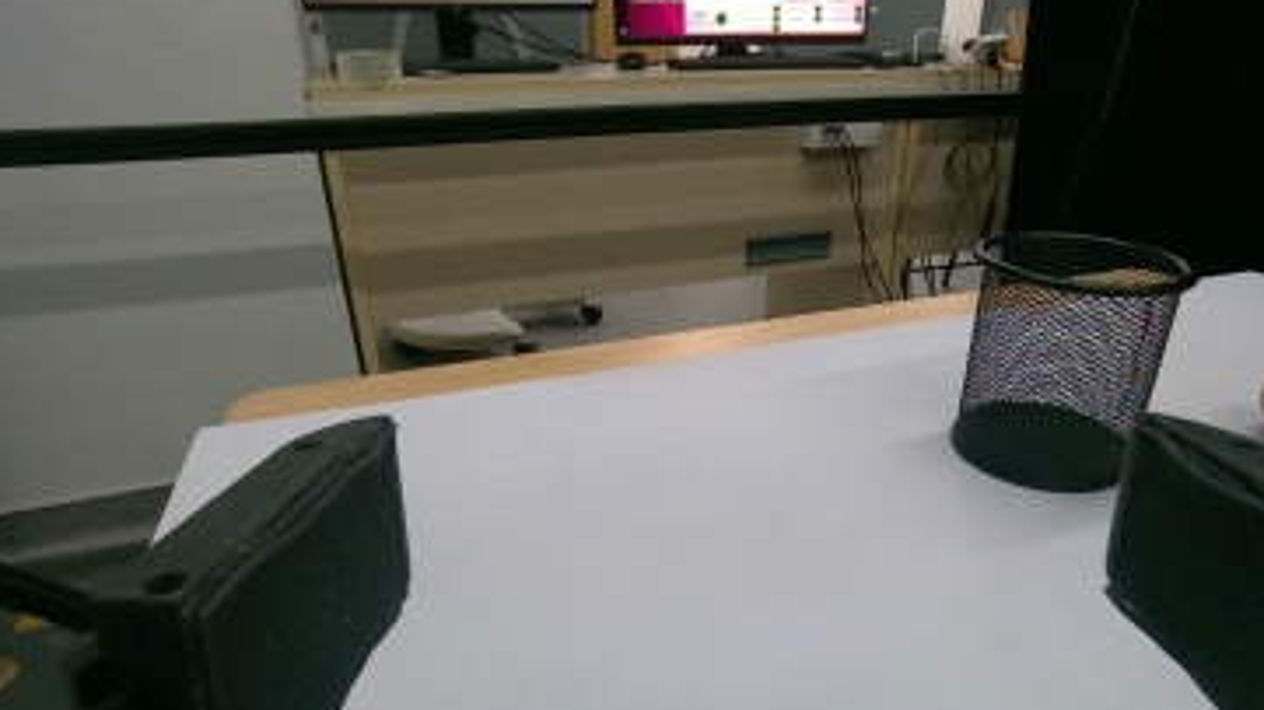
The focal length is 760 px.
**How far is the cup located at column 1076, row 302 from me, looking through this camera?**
12.0 inches

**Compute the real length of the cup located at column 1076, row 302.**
5.0 inches

